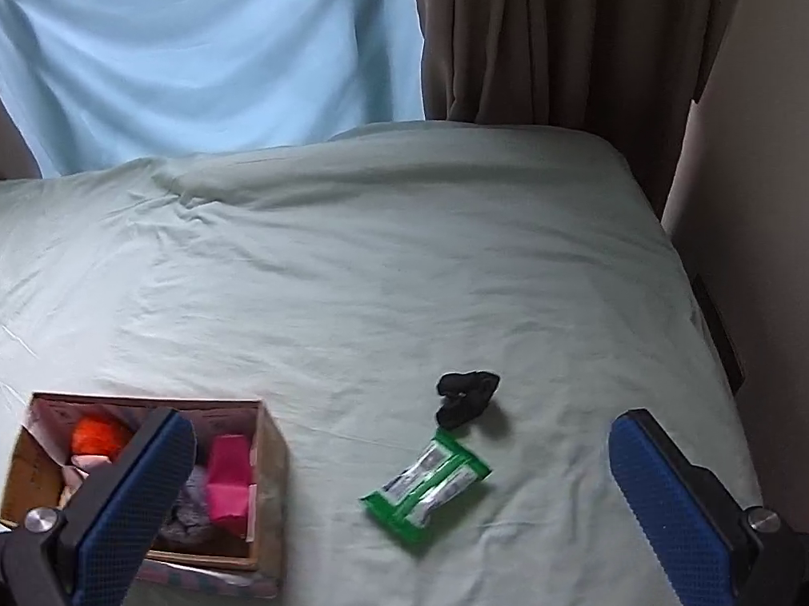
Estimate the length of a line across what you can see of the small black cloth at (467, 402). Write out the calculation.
Real span: about 5.6 cm
Edge pixels: (467, 372), (467, 424)
Span in the image = 424 - 372 = 52 px
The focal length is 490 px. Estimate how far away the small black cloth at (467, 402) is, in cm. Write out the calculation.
Depth = focal length * real span / span in the image = 490 * 5.6 / 52 = 52.8 cm
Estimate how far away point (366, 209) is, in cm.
76.5
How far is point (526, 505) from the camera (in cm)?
44.4
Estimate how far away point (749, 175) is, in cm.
65.3
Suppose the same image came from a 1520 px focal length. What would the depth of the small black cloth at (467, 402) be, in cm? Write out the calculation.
Depth = focal length * real span / span in the image = 1520 * 5.6 / 52 = 163.7 cm
